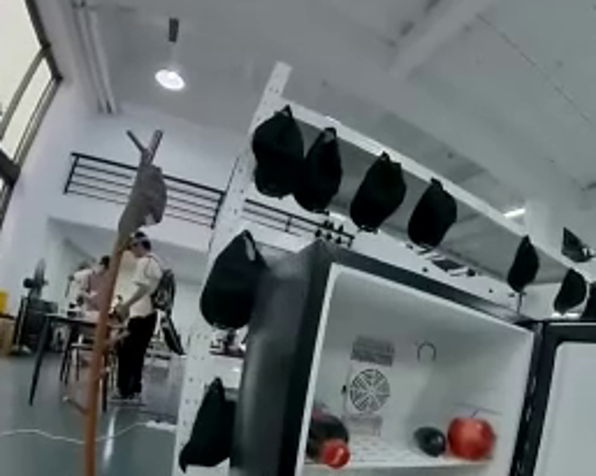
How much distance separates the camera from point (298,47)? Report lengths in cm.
216.0 cm
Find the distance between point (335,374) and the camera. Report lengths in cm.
58.0 cm
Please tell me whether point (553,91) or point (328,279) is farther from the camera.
Point (553,91)
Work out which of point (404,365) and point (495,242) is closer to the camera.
Point (404,365)
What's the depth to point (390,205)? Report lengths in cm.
117.0 cm
